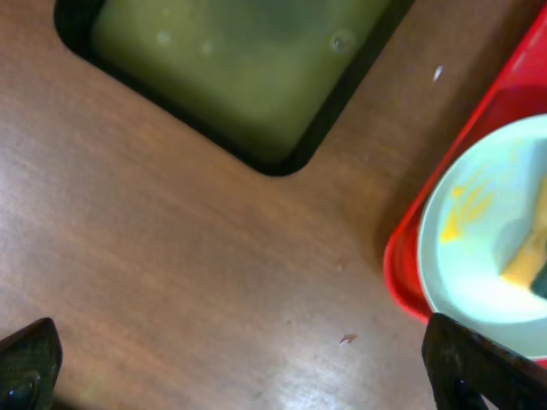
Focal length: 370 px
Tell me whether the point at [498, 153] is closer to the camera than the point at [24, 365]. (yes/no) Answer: no
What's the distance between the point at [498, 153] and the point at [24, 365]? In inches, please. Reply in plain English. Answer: Looks like 12.6 inches.
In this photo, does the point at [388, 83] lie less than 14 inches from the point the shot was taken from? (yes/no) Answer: yes
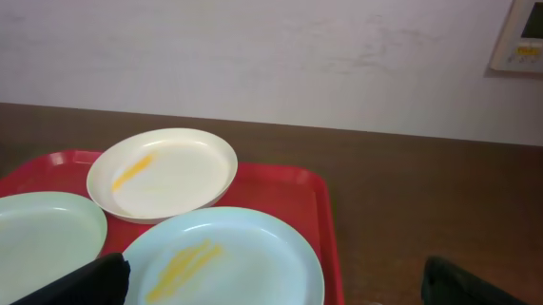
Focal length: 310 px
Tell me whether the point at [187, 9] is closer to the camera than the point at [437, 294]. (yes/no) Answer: no
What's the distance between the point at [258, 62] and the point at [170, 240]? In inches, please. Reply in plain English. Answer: Looks like 14.7 inches.
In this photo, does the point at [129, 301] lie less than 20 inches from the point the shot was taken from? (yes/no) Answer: yes
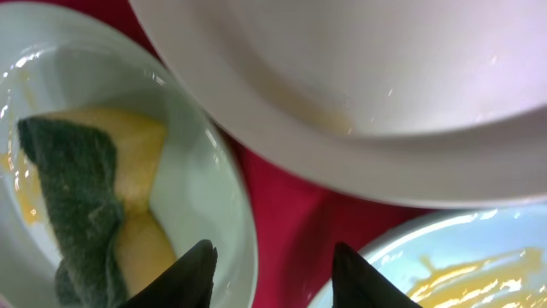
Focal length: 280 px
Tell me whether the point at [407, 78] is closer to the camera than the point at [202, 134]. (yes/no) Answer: yes
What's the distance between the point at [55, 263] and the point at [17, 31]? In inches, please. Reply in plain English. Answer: Looks like 5.3 inches.
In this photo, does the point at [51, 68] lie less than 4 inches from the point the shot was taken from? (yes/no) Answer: no
